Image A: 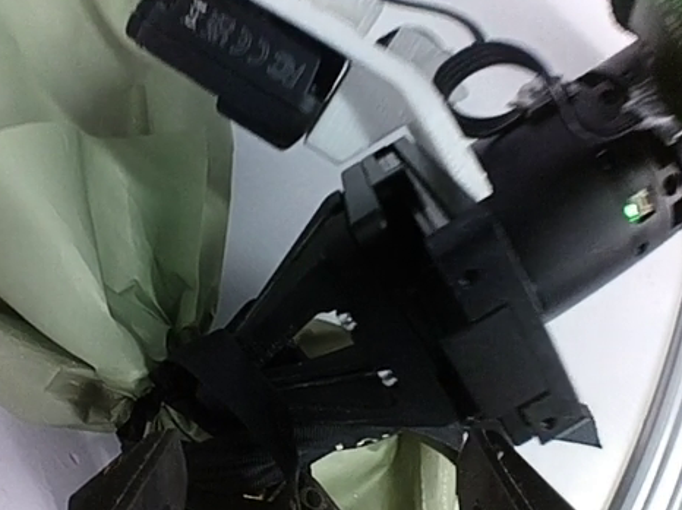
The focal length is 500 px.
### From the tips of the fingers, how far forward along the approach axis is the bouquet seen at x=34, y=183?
6.8 cm

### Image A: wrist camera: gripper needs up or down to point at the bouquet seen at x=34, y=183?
Up

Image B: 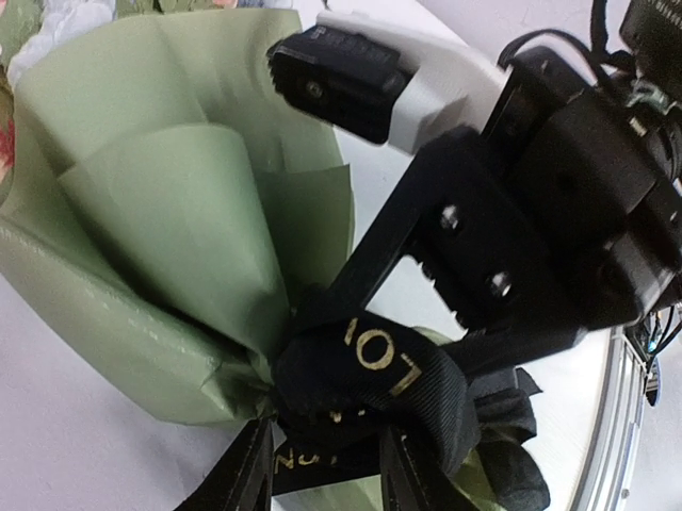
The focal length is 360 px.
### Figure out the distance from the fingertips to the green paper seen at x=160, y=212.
8.5 cm

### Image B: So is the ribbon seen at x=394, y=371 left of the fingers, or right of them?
Right

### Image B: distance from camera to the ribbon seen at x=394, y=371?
8.1 cm

